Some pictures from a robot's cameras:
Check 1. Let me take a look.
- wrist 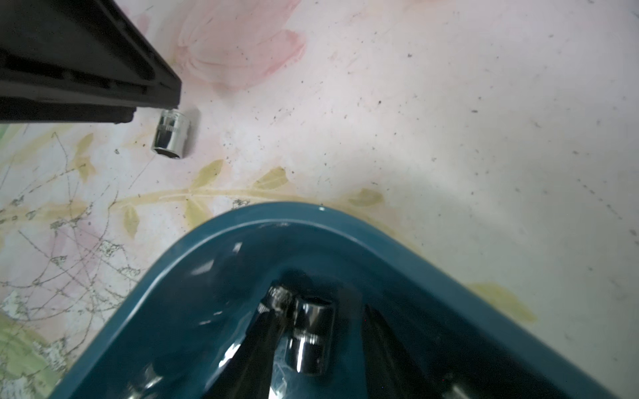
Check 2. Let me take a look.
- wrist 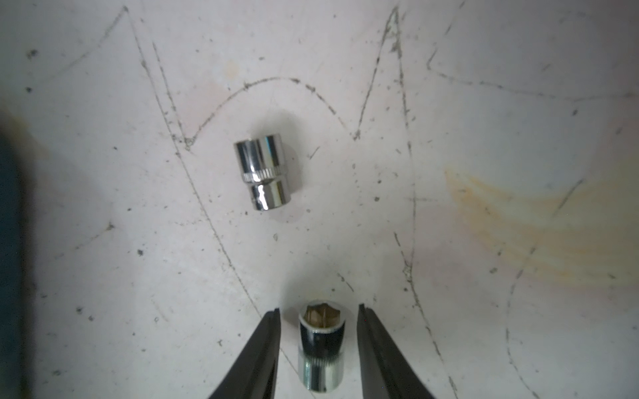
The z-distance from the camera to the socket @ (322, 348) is 8.7 cm.
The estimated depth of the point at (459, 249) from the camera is 10.0 cm.
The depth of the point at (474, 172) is 9.6 cm.
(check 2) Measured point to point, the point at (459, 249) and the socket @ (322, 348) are 7.1 cm apart.
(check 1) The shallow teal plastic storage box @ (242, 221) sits 6.3 cm from the camera.
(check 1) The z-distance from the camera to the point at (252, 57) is 16.5 cm.
